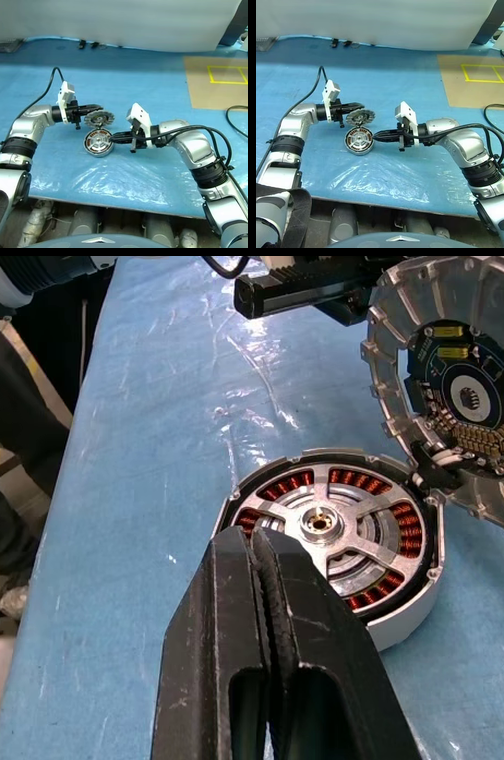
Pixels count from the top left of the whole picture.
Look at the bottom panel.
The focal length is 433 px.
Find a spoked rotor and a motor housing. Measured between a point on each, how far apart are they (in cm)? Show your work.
Spoked rotor: pixel (320, 523), depth ≈ 18.2 cm
Motor housing: pixel (397, 626), depth ≈ 15.3 cm
Difference in the image plane ≈ 4.0 cm
Depth difference = 18.2 - 15.3 = 2.9 cm
Total distance = √(difference in the image plane² + depth difference²) = √(4.0² + 2.9²) = 4.9 cm
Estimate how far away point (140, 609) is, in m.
0.22
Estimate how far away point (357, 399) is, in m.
0.27
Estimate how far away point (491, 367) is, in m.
0.12
